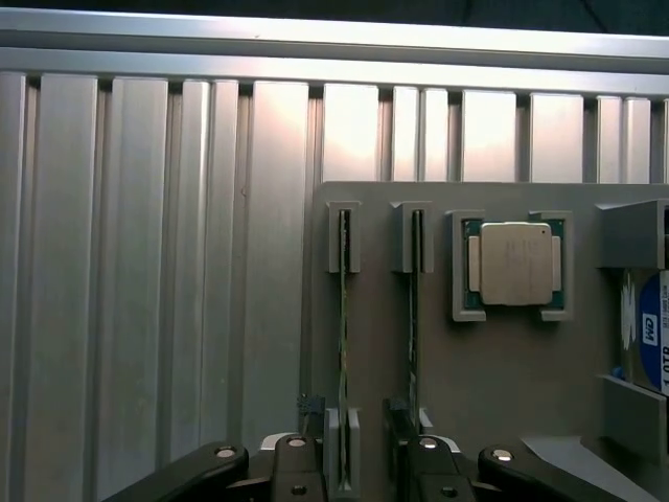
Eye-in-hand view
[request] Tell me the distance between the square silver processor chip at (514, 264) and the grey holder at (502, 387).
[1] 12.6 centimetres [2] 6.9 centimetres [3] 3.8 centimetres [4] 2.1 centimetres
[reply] [2]
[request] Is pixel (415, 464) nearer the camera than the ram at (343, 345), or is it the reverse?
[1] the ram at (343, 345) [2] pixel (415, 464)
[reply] [2]
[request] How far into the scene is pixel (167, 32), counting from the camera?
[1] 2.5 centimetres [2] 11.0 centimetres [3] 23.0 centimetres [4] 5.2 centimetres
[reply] [3]
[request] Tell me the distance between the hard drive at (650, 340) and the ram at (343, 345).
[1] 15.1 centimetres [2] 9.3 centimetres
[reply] [1]
